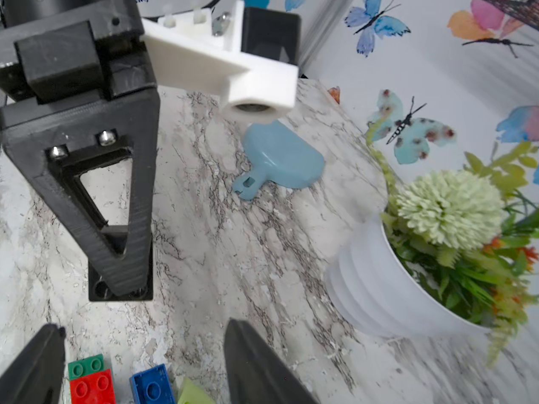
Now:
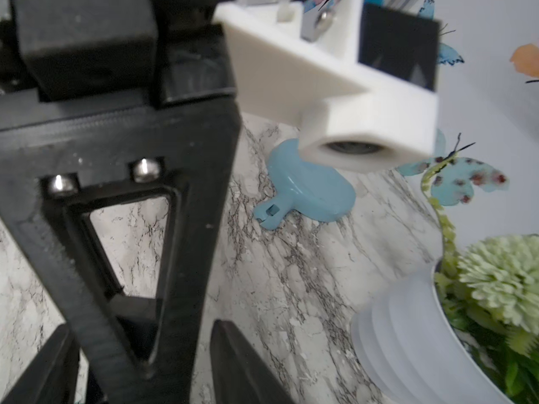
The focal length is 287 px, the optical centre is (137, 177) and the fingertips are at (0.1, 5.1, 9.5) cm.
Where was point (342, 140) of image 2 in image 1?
[239, 103]
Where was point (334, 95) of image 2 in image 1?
[231, 74]
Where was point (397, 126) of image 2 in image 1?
[270, 91]
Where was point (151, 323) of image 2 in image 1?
[124, 234]
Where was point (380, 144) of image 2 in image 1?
[264, 104]
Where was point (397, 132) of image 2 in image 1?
[270, 95]
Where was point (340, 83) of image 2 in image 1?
[232, 66]
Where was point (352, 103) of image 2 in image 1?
[241, 78]
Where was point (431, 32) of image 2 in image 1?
[293, 23]
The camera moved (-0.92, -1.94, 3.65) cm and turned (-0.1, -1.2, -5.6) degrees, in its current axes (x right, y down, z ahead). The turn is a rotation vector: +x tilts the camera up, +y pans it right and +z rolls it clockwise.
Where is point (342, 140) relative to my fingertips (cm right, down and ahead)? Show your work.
Same point in image 1: (239, 103)
Lens distortion: small
Corrected for the turn = (239, 103) rotated by (0.1, 1.2, 5.6) degrees = (253, 113)
Parallax in x = 253 - 342 = -89 px
Pixels from centre = 253 - 137 = 116 px
Depth = (focal length * move right - pixels from centre * move ahead) / parallax = (287 * (-0.92) - 116 * 3.65) / (-89) = (-264.04 - 423.4) / (-89) = -687.44 / (-89) = 7.7 cm
Right of the camera = (x - centre x) * depth / focal length = (342 - 137) * 7.7 / 287 = 5.5 cm
Down from the camera = (y - centre y) * depth / focal length = (140 - 177) * 7.7 / 287 = -1.0 cm
From the fingertips = (right, down, depth) - fingertips = (5.5, -1.0, 7.7) - (0.1, 5.1, 9.5) = (5.4, -6.1, -1.8) cm
Between the fingers? no
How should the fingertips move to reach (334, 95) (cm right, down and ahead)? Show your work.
Same point in image 1: (231, 74)
Lens distortion: small
Corrected for the turn = (231, 74) rotated by (0.1, 1.2, 5.6) degrees = (247, 83)
Parallax in x = 247 - 334 = -87 px
Pixels from centre = 247 - 137 = 110 px
Depth = (focal length * move right - pixels from centre * move ahead) / parallax = (287 * (-0.92) - 110 * 3.65) / (-87) = (-264.04 - 401.5) / (-87) = -665.54 / (-87) = 7.6 cm
Right of the camera = (x - centre x) * depth / focal length = (334 - 137) * 7.6 / 287 = 5.2 cm
Down from the camera = (y - centre y) * depth / focal length = (95 - 177) * 7.6 / 287 = -2.2 cm
From the fingertips = (right, down, depth) - fingertips = (5.2, -2.2, 7.6) - (0.1, 5.1, 9.5) = (5.1, -7.3, -1.9) cm
Between the fingers? no
